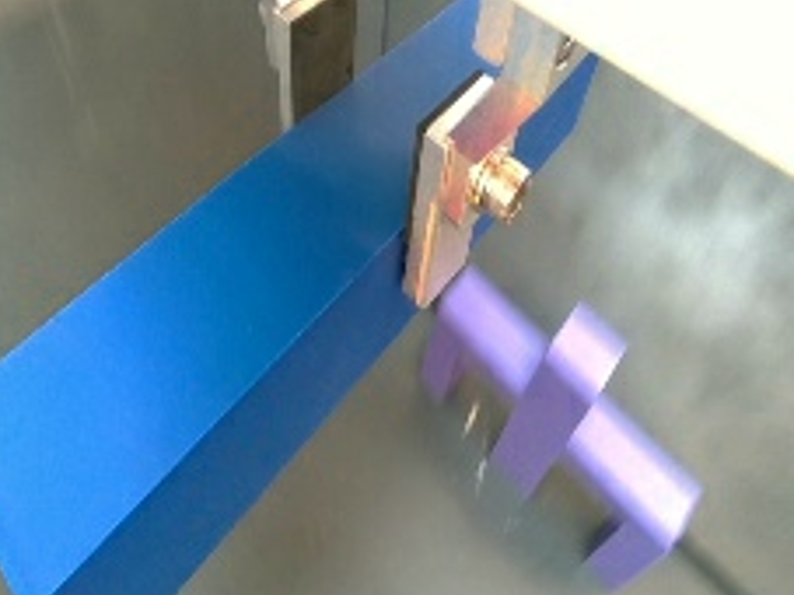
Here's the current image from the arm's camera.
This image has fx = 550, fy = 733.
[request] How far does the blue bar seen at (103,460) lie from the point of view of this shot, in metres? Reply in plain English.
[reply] From the viewpoint of this photo, the blue bar seen at (103,460) is 0.11 m away.
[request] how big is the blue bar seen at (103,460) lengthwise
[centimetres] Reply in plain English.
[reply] The estimate for the length of the blue bar seen at (103,460) is 19 cm.
